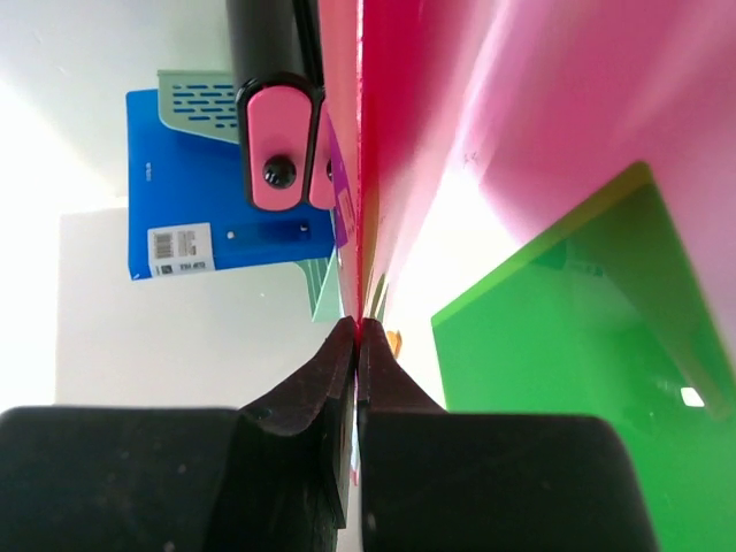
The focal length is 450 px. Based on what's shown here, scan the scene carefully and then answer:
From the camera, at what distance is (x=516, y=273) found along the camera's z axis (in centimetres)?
32.5

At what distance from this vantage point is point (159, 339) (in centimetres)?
85.0

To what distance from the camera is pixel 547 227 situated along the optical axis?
0.29m

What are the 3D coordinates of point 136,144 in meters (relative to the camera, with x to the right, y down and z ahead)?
(-0.292, -0.155, 0.541)

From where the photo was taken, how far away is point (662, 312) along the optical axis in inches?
8.22

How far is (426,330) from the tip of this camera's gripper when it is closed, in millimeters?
372

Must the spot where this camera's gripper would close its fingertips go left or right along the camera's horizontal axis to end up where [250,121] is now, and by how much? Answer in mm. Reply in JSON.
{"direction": "left", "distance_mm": 94}

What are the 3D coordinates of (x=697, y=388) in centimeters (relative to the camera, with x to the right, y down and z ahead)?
(14.0, 5.1, 19.5)

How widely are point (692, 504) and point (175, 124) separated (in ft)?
1.89

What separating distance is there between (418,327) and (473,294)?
15.5cm

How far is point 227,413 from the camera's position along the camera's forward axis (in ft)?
0.11

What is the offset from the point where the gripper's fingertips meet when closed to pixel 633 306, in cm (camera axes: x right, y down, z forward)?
(13.4, -0.2, 7.6)

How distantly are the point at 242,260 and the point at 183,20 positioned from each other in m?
0.32

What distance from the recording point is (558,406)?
0.29 metres

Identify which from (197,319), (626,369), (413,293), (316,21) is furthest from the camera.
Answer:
(197,319)

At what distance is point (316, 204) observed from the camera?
0.48 metres

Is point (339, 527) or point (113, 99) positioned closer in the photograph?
point (339, 527)

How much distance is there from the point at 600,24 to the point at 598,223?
0.10 m

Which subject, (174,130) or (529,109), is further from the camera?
(174,130)

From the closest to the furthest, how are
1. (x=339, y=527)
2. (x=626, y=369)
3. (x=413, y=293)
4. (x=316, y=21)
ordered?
(x=339, y=527), (x=626, y=369), (x=316, y=21), (x=413, y=293)

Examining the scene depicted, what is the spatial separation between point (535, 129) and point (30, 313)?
939 millimetres

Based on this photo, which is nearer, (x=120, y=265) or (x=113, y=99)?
(x=113, y=99)

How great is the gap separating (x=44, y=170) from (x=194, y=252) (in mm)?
477

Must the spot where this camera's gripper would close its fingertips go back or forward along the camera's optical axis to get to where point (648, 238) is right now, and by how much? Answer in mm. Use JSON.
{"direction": "forward", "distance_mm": 65}

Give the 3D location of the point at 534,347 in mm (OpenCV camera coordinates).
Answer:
(108, 52, 311)

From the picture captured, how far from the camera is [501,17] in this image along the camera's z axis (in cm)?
31.3

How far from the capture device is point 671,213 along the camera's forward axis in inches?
7.93
